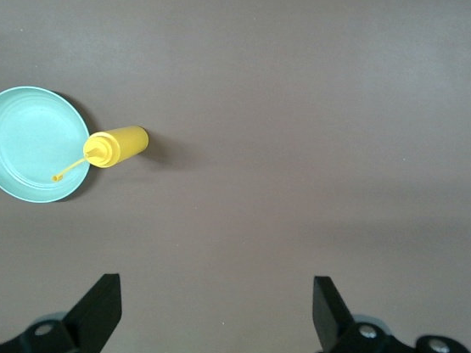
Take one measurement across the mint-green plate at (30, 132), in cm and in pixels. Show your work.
Physical size ≈ 19.6 cm
Edges: (32, 86), (32, 201)
Size in the image = 201 - 86 = 115 px
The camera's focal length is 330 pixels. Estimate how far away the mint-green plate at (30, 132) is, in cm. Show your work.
Depth = focal length · physical size / size in the image = 330 · 19.6 / 115 = 56.2 cm
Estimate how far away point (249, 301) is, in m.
0.615
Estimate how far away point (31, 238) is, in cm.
60.8
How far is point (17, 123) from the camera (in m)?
0.562
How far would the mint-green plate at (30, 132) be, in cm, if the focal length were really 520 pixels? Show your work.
Depth = focal length · physical size / size in the image = 520 · 19.6 / 115 = 88.6 cm
